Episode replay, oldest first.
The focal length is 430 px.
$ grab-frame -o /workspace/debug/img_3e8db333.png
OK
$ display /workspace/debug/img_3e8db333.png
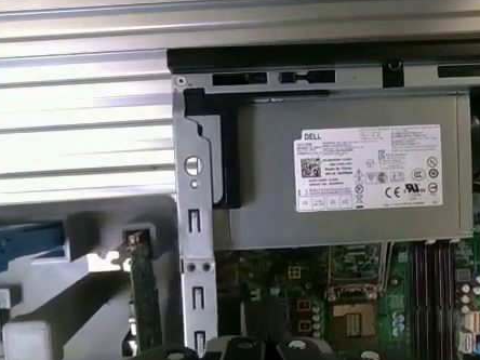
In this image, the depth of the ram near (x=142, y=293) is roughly 31 cm.
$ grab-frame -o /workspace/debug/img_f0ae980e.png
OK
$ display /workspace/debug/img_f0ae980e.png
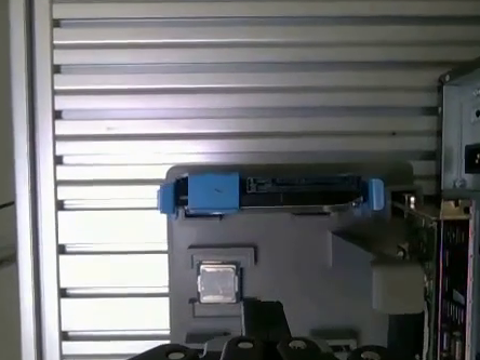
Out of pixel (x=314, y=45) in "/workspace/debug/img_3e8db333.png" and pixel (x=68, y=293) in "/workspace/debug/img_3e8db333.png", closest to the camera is pixel (x=314, y=45) in "/workspace/debug/img_3e8db333.png".
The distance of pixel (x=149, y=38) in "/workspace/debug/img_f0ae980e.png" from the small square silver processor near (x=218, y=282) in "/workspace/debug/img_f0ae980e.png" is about 22 cm.
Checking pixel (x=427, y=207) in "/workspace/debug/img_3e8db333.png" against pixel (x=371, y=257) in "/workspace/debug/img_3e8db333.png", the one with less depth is pixel (x=427, y=207) in "/workspace/debug/img_3e8db333.png".
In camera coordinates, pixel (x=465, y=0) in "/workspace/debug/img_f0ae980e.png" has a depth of 38 cm.
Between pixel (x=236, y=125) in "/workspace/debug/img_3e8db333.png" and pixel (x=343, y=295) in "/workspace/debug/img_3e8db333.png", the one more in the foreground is pixel (x=236, y=125) in "/workspace/debug/img_3e8db333.png".
